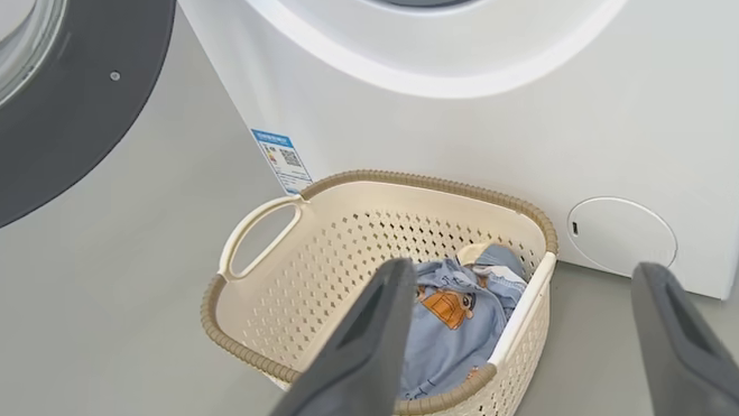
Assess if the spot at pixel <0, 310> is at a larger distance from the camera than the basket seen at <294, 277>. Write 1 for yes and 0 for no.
1

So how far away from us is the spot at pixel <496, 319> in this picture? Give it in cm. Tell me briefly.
The depth of the spot at pixel <496, 319> is 44.7 cm.

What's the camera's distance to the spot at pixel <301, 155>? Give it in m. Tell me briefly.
From where the picture was taken, the spot at pixel <301, 155> is about 0.699 m away.

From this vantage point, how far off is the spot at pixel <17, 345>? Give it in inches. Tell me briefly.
Seen from the camera, the spot at pixel <17, 345> lies at a depth of 30.2 in.

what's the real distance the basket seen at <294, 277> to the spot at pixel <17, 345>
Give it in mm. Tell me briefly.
Straight-line distance, the basket seen at <294, 277> to the spot at pixel <17, 345>: 394 mm.

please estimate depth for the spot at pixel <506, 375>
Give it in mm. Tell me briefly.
The distance between the lens and the spot at pixel <506, 375> is 384 mm.

